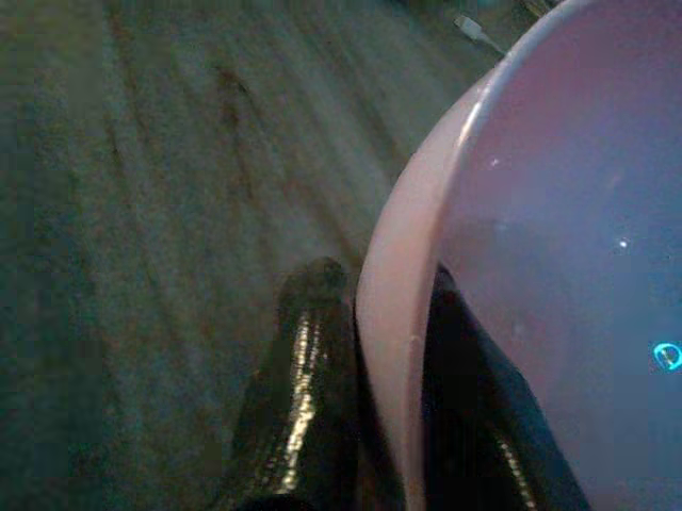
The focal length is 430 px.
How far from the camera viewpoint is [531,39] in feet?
0.205

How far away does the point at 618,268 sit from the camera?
0.142 meters

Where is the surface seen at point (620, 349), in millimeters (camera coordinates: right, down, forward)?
(93, 34, 142)

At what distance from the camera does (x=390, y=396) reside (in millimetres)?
61

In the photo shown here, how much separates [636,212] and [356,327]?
11.4cm

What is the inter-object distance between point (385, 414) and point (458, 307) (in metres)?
0.021

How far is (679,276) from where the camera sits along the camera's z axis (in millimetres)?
140

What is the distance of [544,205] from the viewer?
0.127 metres

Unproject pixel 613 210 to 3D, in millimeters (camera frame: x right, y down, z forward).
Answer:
(86, -12, 135)

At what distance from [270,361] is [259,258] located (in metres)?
0.066

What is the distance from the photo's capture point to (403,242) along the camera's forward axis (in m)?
0.065

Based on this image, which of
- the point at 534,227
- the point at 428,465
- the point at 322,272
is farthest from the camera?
the point at 534,227

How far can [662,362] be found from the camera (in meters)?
0.141

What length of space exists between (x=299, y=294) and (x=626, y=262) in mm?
120

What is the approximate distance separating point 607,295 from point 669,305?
0.020m

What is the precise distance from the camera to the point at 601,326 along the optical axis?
0.468 feet

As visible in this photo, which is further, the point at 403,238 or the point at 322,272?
the point at 322,272

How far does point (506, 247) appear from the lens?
0.418 feet

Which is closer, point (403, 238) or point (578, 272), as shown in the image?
point (403, 238)

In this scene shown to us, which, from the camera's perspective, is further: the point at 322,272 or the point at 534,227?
the point at 534,227

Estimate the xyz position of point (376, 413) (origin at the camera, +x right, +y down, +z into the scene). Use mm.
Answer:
(5, 24, 64)

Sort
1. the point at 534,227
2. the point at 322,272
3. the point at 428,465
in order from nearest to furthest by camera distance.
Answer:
the point at 428,465
the point at 322,272
the point at 534,227
